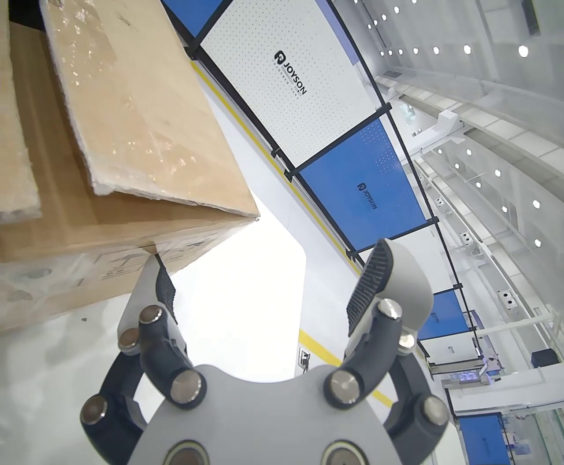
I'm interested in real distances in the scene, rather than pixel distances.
The point at [333, 217] is how far from the point at [298, 146]? 1.09 meters
Can you tell me which is farther away, the point at [304, 128] or the point at [244, 313]? The point at [304, 128]
Work out how far the point at [287, 123] is from the camera's viewpoint. 2.21 meters
How far would I have to move to get from the point at [278, 302] to the point at [287, 123] in a straight line? 2.23 meters
i need the depth for the point at [333, 217] 2.91 meters
How far back is the point at [341, 306] relative to the point at [278, 302], as seen by the camera? 1.77 meters
What's the camera depth reading for the point at [298, 146]? 2.34 meters
how far away is the point at [341, 306] from the point at [304, 128] 1.89 meters
